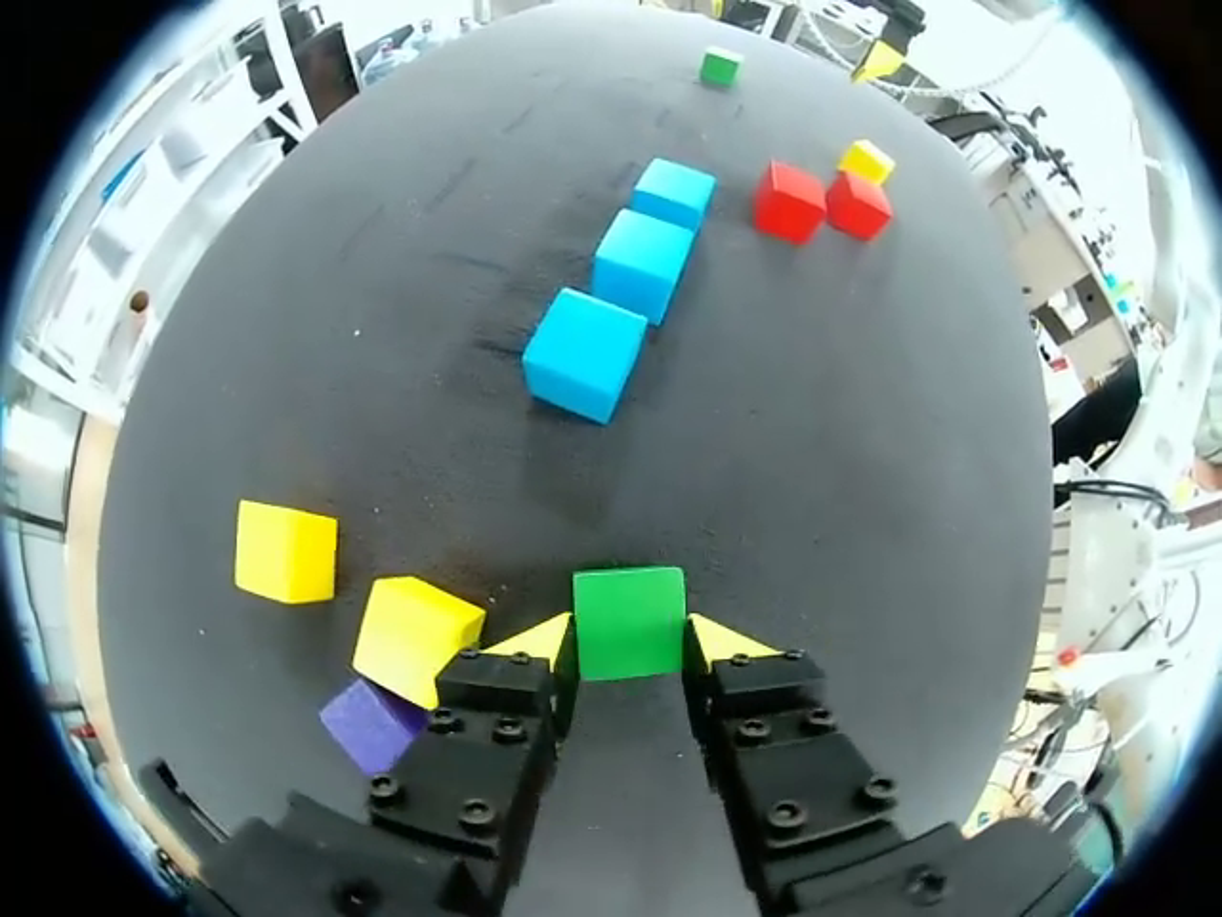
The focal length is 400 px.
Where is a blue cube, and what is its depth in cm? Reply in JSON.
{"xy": [579, 358], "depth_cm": 11.7}
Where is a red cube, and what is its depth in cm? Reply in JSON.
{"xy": [791, 205], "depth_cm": 15.7}
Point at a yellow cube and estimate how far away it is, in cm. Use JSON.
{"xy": [287, 545], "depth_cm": 9.4}
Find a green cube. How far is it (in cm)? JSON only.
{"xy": [631, 612], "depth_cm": 10.5}
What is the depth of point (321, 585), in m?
0.110
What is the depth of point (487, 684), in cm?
6.5
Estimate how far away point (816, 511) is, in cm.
15.0
